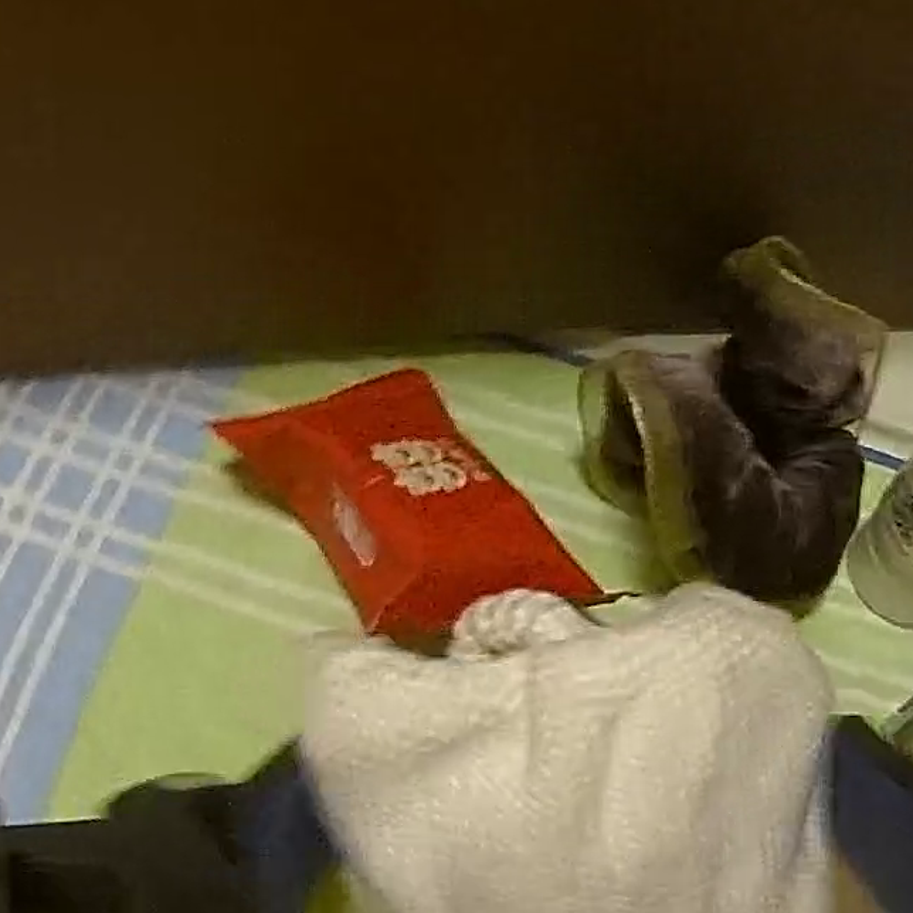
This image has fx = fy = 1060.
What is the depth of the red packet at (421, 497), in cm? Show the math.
Actual size ≈ 2.9 cm
Edges: (333, 569), (478, 451)
Apparent size = sqrt((478 - 333)^2 + (569 - 451)^2) = 187 px
Depth = focal length * actual size / apparent size = 1060 * 2.9 / 187 = 16.4 cm
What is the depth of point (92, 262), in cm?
15.4
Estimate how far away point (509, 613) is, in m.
0.14
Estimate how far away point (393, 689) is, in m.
0.12
